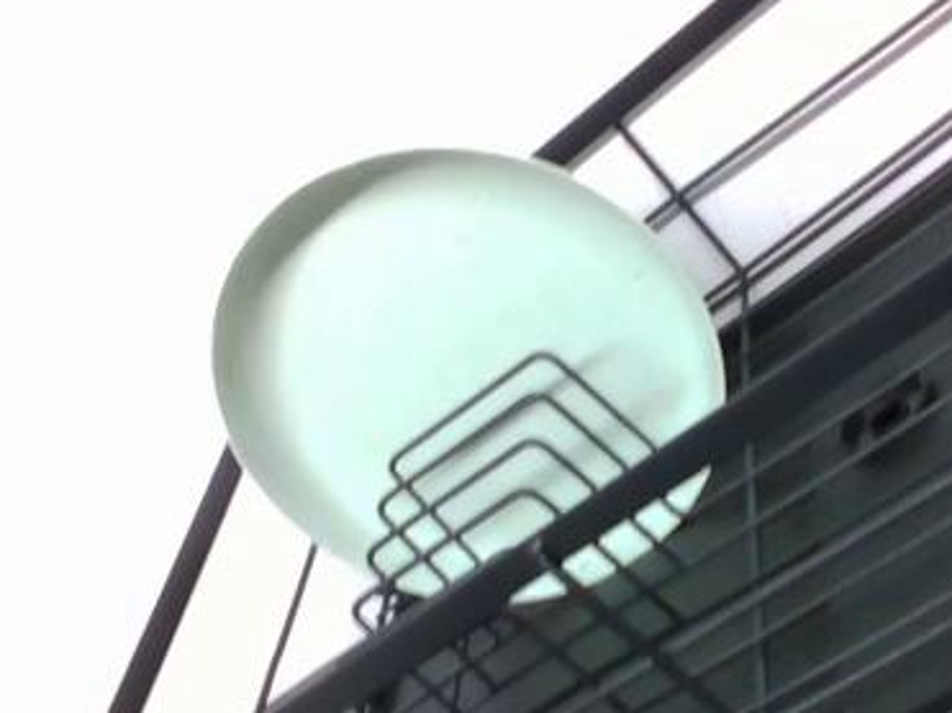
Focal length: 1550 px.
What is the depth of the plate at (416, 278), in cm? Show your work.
Real size ≈ 18.0 cm
Edges: (253, 476), (628, 215)
Apparent size = sqrt((628 - 253)^2 + (476 - 215)^2) = 457 px
Depth = focal length * real size / apparent size = 1550 * 18.0 / 457 = 61.1 cm
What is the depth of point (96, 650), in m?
0.814
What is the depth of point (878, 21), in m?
0.680
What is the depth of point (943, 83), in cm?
70.0
